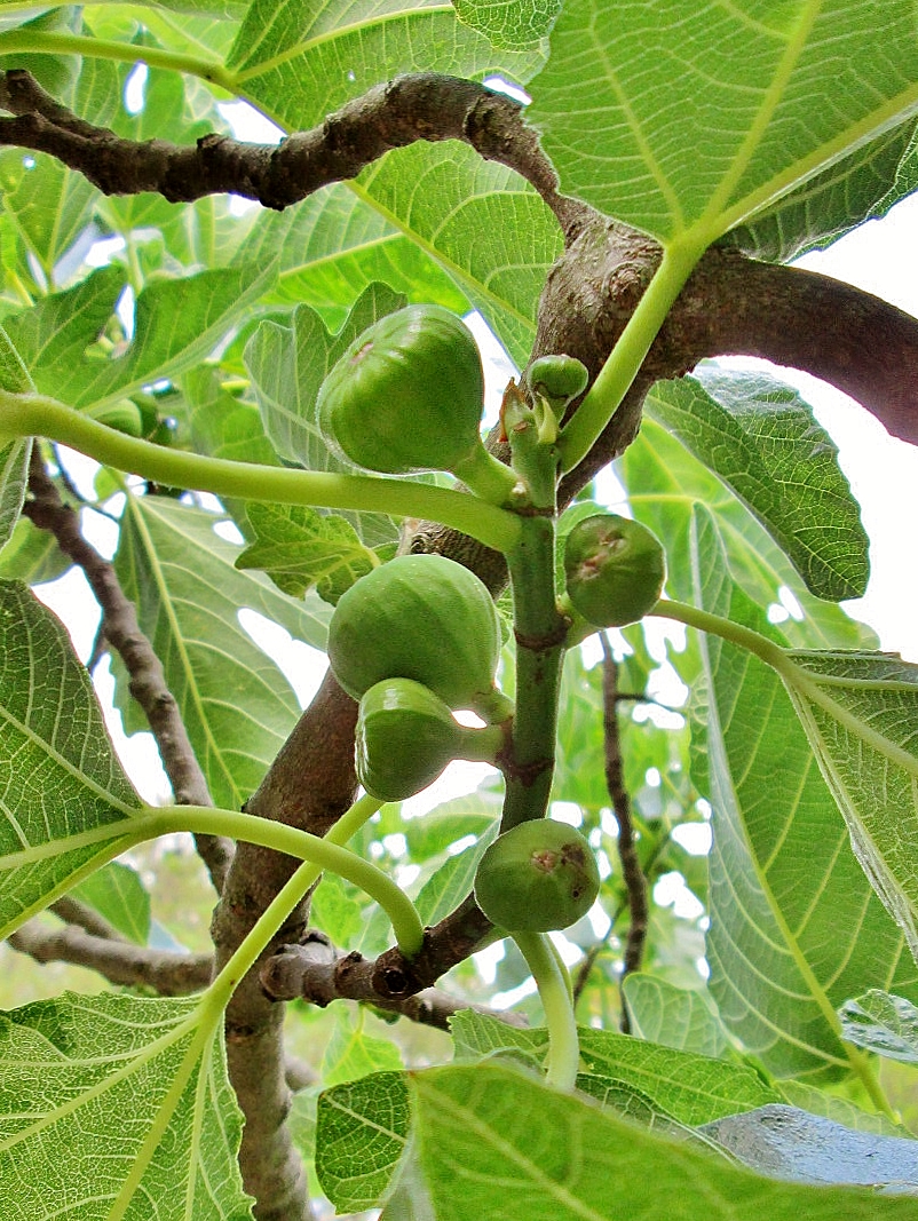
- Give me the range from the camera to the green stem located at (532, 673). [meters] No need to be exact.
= 0.38
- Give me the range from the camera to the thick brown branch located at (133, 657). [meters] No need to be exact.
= 0.64
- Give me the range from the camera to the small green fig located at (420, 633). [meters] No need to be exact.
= 0.38
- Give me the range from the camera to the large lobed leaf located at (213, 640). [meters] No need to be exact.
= 0.71
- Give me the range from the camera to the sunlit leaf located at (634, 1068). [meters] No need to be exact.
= 0.48
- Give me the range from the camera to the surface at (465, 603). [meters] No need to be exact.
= 0.39
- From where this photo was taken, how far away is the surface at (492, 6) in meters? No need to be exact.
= 0.41
